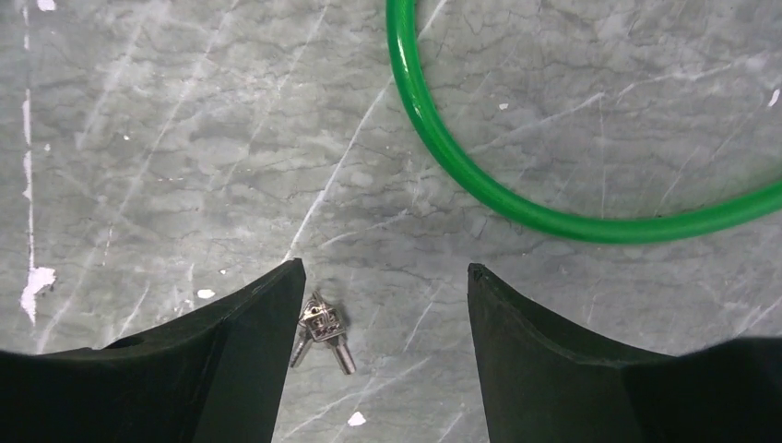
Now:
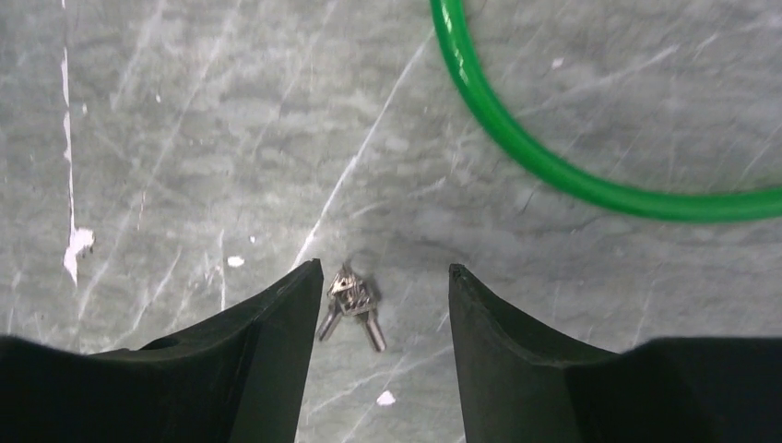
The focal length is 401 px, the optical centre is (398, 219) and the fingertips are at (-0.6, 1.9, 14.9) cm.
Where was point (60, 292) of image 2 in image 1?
[16, 333]
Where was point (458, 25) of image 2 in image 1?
[415, 72]
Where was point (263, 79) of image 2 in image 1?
[233, 120]
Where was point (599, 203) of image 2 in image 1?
[544, 229]
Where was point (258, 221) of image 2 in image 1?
[229, 254]
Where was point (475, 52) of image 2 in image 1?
[430, 95]
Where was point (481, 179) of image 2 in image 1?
[440, 210]
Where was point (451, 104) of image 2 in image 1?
[410, 143]
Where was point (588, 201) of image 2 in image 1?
[535, 227]
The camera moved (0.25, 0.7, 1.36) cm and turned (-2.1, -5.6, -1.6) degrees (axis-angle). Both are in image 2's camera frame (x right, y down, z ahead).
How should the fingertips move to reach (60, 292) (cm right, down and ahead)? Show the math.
Match in image 1: (16, 333)
Lens distortion: small
With the camera's turn undone = (16, 333) rotated by (2.1, 5.6, 1.6) degrees = (85, 300)
Parallax in x = 85 - 60 = 25 px
Pixels from centre = 85 - 398 = -313 px
Depth = (focal length * move right - pixels from centre * move ahead) / parallax = (401 * 0.25 - (-313) * 1.36) / 25 = (100.25 - (-425.68)) / 25 = 525.93 / 25 = 21.0 cm
Right of the camera ~ -17.9 cm
Down from the camera ~ 3.8 cm
Offset = (right, down, depth) - fingertips = (-17.9, 3.8, 21.0) - (-0.6, 1.9, 14.9) = (-17.3, 1.9, 6.1) cm
If I closed now, would that point be between the fingertips? no
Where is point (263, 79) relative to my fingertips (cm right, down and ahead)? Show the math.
Match in image 1: (233, 120)
Lens distortion: small
With the camera's turn undone = (233, 120) rotated by (2.1, 5.6, 1.6) degrees = (279, 104)
Parallax in y = 104 - 79 = 25 px
Pixels from centre = 104 - 219 = -115 px
Depth = (focal length * move down - pixels from centre * move ahead) / parallax = (401 * 0.7 - (-115) * 1.36) / 25 = (280.7 - (-156.4)) / 25 = 437.1 / 25 = 17.5 cm
Right of the camera = (x - centre x) * depth / focal length = (263 - 398) * 17.5 / 401 = -5.9 cm
Down from the camera = (y - centre y) * depth / focal length = (79 - 219) * 17.5 / 401 = -6.1 cm
Offset = (right, down, depth) - fingertips = (-5.9, -6.1, 17.5) - (-0.6, 1.9, 14.9) = (-5.3, -8.0, 2.6) cm
If I closed now, would that point be between the fingertips? no
